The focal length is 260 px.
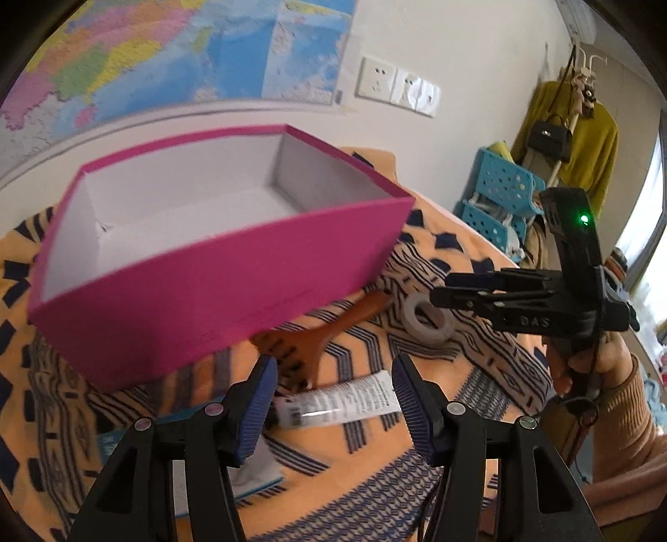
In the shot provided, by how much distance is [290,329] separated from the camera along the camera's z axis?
8.37 inches

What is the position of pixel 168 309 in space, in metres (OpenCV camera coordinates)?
(-0.094, 0.009, 0.122)

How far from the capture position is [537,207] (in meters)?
0.682

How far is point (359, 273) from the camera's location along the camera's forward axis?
0.779 ft

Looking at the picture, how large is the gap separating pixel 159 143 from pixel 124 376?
261 millimetres

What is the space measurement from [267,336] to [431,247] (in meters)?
0.275

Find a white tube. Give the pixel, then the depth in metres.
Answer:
(338, 402), 0.158 metres

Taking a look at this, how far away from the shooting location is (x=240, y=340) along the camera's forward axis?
0.192 m

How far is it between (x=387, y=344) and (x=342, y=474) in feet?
0.390

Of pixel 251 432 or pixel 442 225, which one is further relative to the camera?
pixel 442 225

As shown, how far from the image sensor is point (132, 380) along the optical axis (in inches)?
5.29

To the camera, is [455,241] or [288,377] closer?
[288,377]

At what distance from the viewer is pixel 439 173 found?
664 mm

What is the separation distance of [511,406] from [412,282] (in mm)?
178

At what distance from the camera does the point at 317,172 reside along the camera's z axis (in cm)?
29.5

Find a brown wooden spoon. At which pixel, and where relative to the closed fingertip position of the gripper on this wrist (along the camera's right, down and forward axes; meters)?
[329, 329], offset (-0.004, -0.004, 0.080)

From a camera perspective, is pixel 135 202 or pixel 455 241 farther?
pixel 455 241

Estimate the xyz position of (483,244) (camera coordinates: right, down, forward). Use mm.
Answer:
(270, -89, 404)

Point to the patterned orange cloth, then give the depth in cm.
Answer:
(375, 471), 14.2 cm

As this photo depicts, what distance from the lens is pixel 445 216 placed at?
451 millimetres

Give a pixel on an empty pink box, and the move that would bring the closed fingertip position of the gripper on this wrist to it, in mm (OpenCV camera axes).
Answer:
[217,288], offset (-68, -38, 8)
